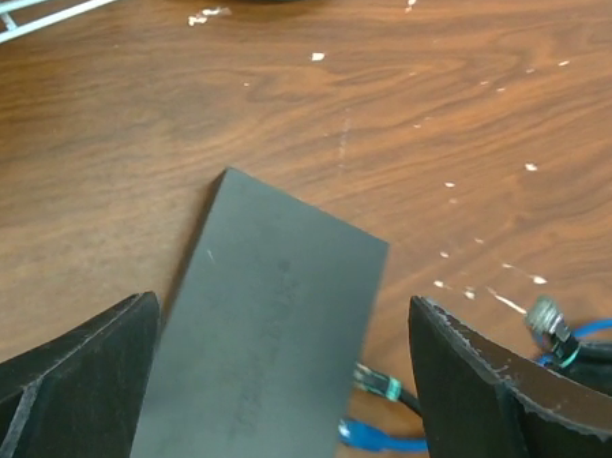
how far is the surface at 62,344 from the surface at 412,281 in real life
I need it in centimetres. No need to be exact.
25 centimetres.
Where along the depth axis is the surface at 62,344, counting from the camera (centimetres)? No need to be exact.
10 centimetres.
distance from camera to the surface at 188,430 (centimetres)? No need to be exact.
23 centimetres.
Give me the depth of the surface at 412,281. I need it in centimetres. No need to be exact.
32 centimetres.
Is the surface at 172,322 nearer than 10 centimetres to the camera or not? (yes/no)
No.
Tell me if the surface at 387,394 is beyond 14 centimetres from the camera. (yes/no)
Yes.
